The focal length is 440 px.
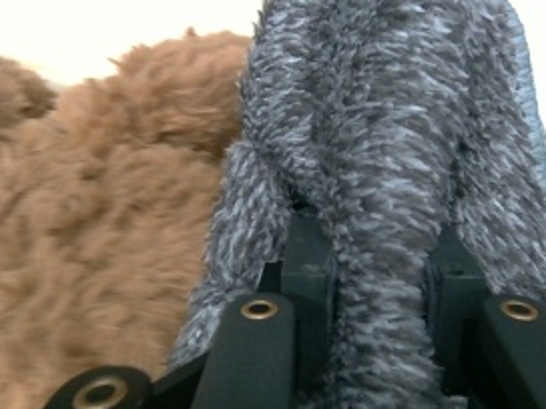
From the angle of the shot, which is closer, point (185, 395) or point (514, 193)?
point (185, 395)

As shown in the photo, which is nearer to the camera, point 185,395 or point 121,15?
point 185,395

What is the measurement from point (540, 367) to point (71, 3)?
29.6cm

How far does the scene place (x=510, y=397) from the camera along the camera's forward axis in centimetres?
5.6

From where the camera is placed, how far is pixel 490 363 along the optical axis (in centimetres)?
6.3

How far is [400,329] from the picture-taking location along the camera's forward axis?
7.8 centimetres

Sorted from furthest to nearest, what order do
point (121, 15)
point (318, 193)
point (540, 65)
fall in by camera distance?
point (121, 15) > point (540, 65) > point (318, 193)

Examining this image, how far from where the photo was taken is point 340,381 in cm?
8.0

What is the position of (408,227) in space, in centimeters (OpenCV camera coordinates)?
(2.7, 0.5, 8.3)

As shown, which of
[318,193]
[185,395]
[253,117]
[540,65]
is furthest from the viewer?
[540,65]

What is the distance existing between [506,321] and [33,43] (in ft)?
0.921

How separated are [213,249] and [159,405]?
57 mm

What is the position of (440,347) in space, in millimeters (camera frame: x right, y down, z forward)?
(31, 26, 76)

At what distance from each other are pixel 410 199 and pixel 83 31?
242 mm

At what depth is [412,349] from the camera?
7.7cm

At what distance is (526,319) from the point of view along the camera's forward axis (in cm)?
6.6

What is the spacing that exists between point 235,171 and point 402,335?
65 millimetres

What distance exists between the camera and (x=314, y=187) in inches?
3.72

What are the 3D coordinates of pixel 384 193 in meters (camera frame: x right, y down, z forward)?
(0.022, -0.002, 0.085)

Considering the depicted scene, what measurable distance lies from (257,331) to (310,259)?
0.020m

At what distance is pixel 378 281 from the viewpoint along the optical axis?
0.081 meters

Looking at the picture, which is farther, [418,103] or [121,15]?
[121,15]

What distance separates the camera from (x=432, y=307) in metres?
0.077
